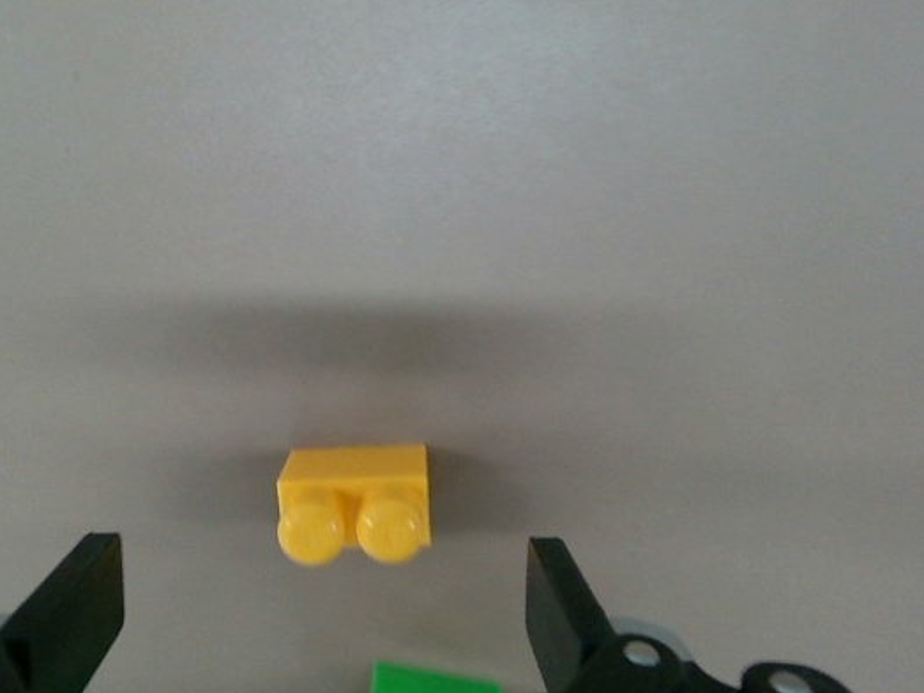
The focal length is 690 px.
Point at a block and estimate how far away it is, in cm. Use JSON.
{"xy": [352, 506], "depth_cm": 28.7}
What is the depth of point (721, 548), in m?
0.318
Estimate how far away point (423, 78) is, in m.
0.289
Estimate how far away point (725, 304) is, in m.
0.299
